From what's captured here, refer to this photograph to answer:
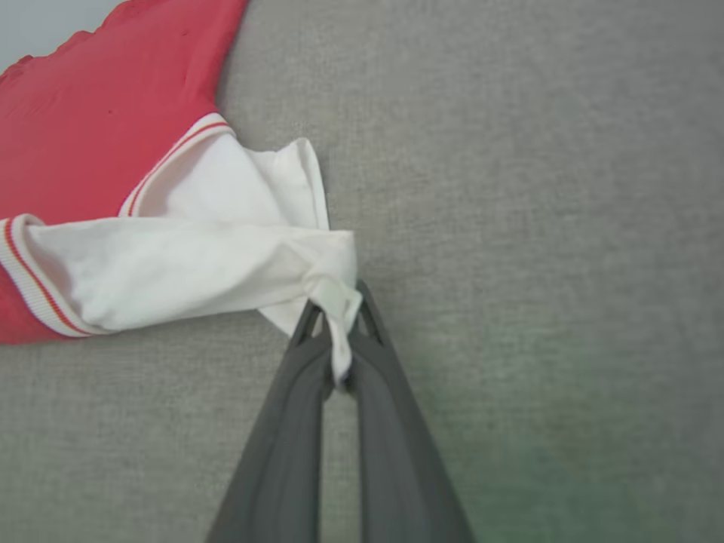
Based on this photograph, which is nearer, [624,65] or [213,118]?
[624,65]

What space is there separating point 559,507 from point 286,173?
0.444ft

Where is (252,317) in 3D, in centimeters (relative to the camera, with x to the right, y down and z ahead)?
(-3.9, 1.6, 12.7)

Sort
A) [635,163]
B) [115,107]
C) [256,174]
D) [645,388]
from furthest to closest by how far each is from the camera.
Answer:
[115,107]
[256,174]
[635,163]
[645,388]

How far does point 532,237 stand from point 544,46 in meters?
0.089

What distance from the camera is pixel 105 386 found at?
0.132 meters

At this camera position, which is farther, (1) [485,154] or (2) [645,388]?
(1) [485,154]

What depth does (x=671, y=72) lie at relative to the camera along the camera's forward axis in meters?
0.132

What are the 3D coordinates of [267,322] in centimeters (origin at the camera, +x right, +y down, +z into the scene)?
(-3.2, 1.7, 12.4)

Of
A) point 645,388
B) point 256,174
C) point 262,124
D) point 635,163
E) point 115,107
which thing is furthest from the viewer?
point 115,107

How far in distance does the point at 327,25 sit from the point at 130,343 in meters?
0.184

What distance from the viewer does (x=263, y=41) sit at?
0.654ft

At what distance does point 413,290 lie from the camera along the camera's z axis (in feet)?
0.392

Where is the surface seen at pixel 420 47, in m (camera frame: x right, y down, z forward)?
(0.026, -0.101, 0.166)

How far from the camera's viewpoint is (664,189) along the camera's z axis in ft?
0.377

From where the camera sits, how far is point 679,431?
3.57 inches

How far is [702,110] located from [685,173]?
0.092 ft

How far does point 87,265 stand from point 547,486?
163mm

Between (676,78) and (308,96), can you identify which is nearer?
(676,78)

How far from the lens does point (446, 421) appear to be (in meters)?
0.104

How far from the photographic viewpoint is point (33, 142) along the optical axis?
0.706ft

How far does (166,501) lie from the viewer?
11.3 centimetres

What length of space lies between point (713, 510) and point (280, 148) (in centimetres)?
17.2
